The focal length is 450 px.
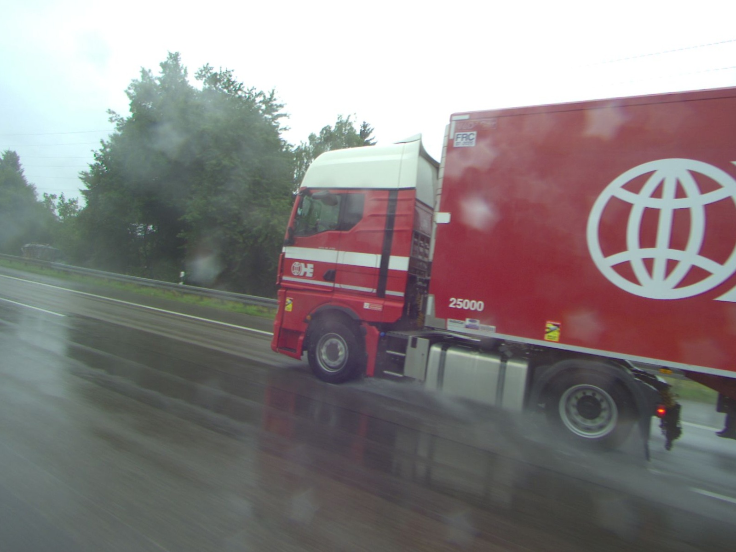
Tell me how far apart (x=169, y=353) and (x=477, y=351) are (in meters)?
5.16

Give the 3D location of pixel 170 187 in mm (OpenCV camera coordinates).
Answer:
(-13708, -5913, 31240)

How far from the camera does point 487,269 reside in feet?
19.7

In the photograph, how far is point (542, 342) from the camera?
555 cm

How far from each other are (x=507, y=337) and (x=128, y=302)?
14322mm

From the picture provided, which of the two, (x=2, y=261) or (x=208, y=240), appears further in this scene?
(x=2, y=261)

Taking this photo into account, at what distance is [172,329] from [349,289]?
572 cm

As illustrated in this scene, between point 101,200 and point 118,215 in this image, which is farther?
point 118,215

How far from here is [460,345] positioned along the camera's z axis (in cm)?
596

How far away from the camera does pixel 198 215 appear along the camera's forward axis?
88.3ft

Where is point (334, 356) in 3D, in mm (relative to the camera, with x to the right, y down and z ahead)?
(-539, 1243, 7228)

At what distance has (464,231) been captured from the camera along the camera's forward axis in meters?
7.14

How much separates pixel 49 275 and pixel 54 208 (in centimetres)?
6291

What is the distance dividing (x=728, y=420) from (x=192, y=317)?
42.5 feet

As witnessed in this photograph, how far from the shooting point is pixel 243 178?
89.1 ft

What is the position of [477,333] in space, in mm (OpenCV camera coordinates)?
(1407, 717, 5881)

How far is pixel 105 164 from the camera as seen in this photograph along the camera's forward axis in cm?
3202

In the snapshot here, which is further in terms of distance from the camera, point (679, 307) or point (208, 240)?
point (208, 240)

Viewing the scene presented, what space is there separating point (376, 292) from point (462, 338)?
1.65 metres

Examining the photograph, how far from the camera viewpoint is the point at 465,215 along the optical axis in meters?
6.93

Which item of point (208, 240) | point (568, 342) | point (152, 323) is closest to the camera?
point (568, 342)

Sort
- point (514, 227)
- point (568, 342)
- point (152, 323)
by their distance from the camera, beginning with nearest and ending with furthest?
point (568, 342) → point (514, 227) → point (152, 323)

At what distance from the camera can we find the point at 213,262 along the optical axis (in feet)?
99.8
